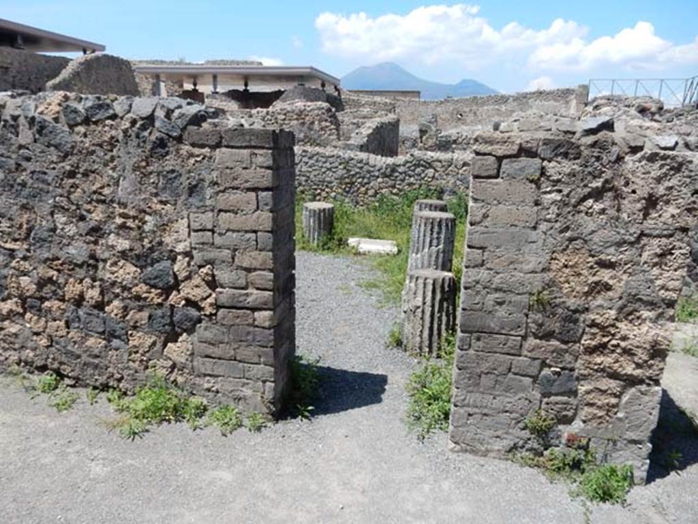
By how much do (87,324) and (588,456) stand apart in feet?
13.9

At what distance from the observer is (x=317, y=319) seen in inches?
278

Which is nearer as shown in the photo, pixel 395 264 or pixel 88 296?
pixel 88 296

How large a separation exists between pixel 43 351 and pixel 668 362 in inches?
249

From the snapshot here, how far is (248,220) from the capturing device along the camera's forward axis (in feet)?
13.8

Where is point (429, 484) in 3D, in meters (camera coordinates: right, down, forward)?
(0.57, 1.59, 3.93)

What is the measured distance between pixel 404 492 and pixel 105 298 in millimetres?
2922

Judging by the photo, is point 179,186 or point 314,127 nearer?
point 179,186

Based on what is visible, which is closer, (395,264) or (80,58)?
(395,264)

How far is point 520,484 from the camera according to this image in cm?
394

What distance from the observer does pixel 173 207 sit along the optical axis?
4332mm

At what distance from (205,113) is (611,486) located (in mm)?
4029

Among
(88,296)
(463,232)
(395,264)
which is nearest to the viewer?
(88,296)

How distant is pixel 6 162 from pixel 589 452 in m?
5.21

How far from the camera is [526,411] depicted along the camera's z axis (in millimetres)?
4062

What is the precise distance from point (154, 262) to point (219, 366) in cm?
101

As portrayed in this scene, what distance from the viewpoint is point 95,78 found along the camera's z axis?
15.4 metres

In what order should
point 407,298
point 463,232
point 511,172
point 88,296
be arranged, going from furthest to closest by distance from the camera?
point 463,232, point 407,298, point 88,296, point 511,172

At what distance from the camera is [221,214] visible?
423cm

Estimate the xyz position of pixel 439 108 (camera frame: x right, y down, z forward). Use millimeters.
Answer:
(4276, -7260, 26000)

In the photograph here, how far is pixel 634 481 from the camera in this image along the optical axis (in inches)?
156

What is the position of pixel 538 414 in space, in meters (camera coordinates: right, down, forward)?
(1.39, 1.12, 4.04)

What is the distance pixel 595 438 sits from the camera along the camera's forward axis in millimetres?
3996
